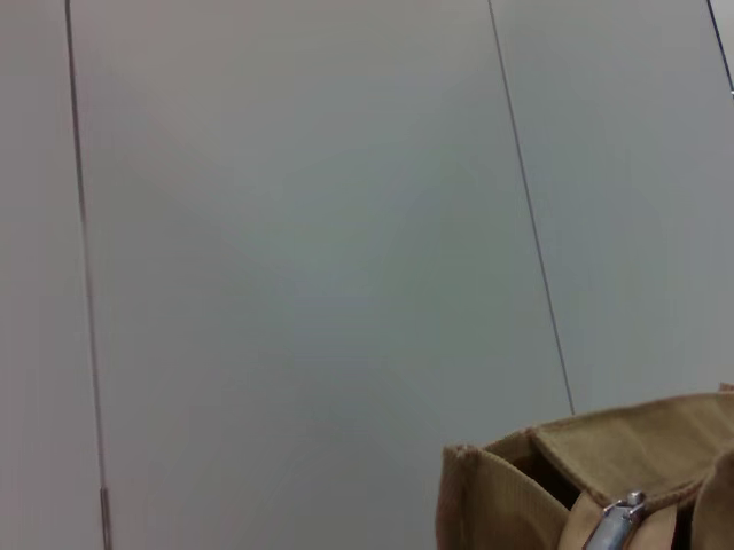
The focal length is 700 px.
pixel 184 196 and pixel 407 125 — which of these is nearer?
pixel 184 196

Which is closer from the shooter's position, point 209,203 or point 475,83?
point 209,203

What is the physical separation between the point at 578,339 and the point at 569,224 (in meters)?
0.11

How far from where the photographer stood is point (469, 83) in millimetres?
625

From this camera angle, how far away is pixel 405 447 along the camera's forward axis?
492 millimetres

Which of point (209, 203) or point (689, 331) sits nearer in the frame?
point (209, 203)

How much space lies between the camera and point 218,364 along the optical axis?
0.45 m

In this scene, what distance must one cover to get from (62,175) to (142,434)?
0.17 m

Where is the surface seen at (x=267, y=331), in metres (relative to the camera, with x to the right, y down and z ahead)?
(-0.061, 0.036, 0.468)

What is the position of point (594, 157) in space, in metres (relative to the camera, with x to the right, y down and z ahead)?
(0.227, -0.117, 0.680)

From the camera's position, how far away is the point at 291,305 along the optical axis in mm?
482

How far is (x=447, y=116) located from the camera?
60.2 cm

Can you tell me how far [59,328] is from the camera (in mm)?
409

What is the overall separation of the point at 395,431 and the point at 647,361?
10.97 inches

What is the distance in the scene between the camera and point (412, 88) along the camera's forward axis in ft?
1.94

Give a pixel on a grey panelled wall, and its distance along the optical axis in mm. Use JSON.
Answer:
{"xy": [321, 229], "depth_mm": 512}

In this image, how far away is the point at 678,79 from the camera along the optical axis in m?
0.78

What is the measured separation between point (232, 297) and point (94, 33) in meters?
0.20
